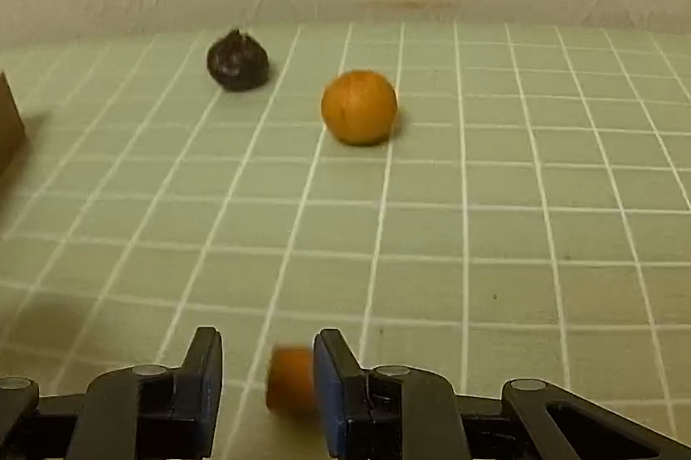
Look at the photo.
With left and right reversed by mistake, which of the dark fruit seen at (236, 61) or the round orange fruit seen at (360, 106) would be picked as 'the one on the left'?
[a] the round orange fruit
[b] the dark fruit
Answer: [a]
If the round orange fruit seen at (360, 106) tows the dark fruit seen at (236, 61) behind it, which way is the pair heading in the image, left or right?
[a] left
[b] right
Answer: [b]
